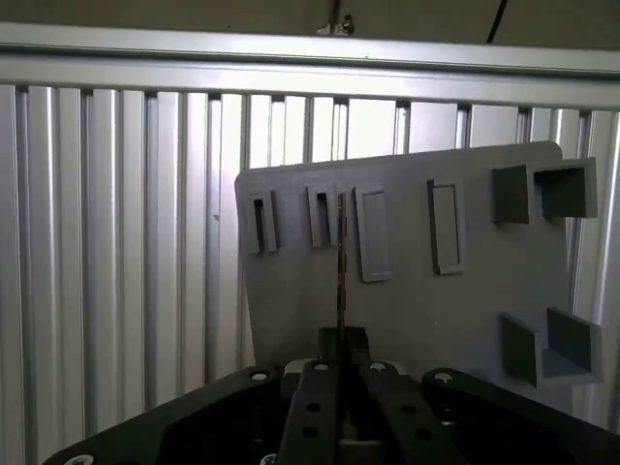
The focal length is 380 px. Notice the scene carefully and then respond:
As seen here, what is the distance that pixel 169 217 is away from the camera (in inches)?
9.55

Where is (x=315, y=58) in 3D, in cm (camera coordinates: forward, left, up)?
(23.6, -0.3, 11.0)

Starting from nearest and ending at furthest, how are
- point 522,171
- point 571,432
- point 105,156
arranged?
point 571,432, point 522,171, point 105,156

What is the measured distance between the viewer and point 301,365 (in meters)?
0.122

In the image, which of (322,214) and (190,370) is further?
(190,370)

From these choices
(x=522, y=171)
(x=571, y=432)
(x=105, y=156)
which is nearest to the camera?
(x=571, y=432)

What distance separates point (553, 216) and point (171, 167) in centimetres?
23.9

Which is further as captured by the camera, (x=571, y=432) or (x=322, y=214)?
(x=322, y=214)

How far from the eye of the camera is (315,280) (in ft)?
0.786

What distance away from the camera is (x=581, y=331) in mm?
218

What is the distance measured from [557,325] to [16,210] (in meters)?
0.348

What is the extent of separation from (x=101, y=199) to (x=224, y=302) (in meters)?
0.102

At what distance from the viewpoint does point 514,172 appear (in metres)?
0.213

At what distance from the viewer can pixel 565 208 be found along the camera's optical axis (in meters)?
0.223

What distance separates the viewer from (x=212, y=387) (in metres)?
0.102

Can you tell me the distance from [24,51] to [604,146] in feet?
1.220

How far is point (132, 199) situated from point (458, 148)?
0.681ft

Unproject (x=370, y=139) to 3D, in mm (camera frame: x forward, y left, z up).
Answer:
(241, -38, 61)

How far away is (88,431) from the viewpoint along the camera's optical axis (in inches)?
9.94

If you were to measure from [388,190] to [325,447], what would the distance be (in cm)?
18.0

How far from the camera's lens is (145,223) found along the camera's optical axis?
243 mm

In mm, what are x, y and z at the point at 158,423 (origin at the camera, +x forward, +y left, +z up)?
(87, 35, -43)

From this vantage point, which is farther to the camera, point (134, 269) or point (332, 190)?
point (134, 269)
